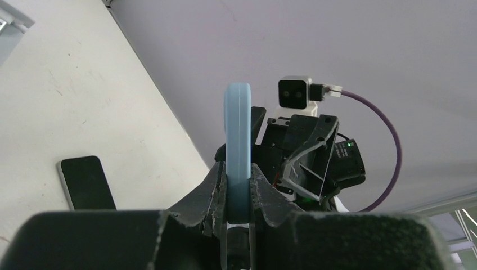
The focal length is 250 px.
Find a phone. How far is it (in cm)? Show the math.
Location: (81, 172)
Opposite edges: (65, 192), (105, 179)
Span in pixels = √((105 - 65)² + (192 - 179)²) = 42 px
True span ≈ 6.8 cm
Distance from the camera = focal length · true span / span in pixels = 250 · 6.8 / 42 = 40.5 cm
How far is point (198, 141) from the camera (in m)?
0.805
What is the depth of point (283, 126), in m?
0.329
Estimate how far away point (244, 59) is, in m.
0.697
